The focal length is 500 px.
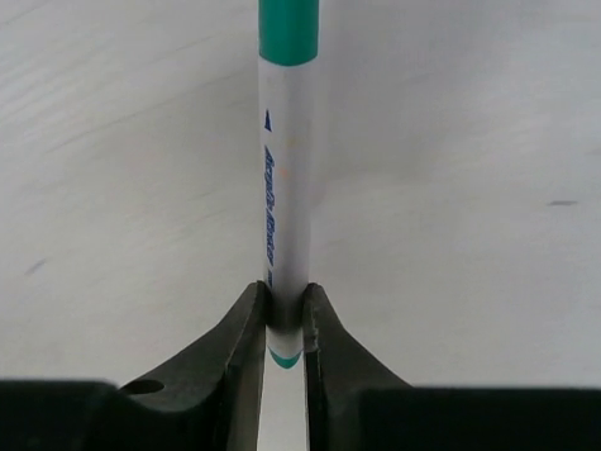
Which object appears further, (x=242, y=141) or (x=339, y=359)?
(x=242, y=141)

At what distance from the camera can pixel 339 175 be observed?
0.186 m

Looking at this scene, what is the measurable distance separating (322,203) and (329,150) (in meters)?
0.022

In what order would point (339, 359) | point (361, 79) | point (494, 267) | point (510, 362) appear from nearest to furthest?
point (339, 359) → point (361, 79) → point (494, 267) → point (510, 362)

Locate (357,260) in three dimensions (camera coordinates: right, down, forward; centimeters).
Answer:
(2.3, 1.4, 20.4)

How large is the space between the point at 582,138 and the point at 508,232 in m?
0.042

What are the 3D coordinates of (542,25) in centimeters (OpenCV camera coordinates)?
(7.3, -6.0, 15.0)

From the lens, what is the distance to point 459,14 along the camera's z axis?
15.2cm

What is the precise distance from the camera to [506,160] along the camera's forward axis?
0.564ft

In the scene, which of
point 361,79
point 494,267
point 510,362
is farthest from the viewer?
point 510,362

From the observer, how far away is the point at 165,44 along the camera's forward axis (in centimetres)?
17.3

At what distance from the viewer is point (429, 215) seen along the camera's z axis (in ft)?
0.617

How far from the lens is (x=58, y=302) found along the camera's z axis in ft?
0.811

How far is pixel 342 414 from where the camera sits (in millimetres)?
42

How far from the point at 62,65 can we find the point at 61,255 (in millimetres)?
90

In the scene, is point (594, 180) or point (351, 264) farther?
point (351, 264)

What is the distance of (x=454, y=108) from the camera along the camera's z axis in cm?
16.7

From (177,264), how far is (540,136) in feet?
0.505

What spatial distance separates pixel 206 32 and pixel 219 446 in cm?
14.1

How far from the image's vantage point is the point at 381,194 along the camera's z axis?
0.187m

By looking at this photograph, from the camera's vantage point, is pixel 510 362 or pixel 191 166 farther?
pixel 510 362

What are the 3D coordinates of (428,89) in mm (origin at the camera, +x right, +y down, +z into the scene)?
(42, -45, 165)

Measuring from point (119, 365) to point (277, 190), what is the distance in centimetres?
18.6
